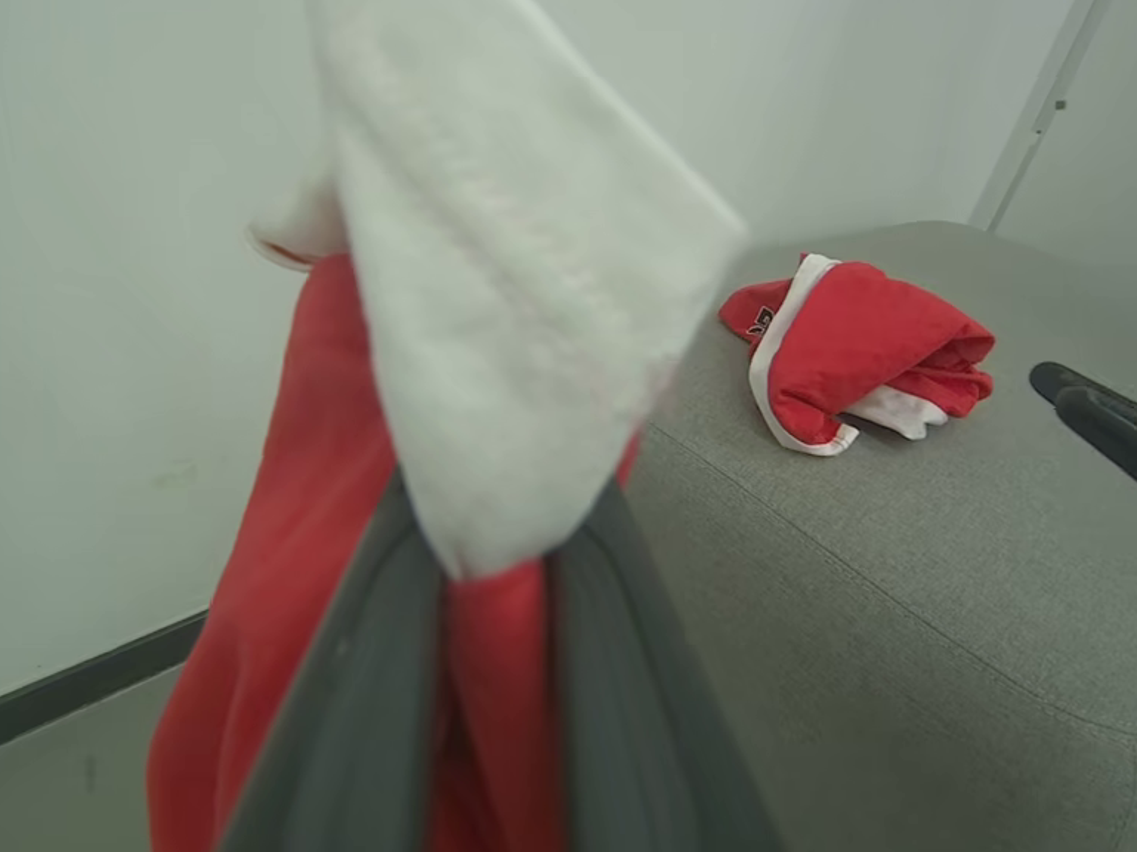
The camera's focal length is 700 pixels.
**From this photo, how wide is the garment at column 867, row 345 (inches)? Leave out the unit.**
6.0

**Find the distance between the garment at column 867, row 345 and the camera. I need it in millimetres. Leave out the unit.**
473

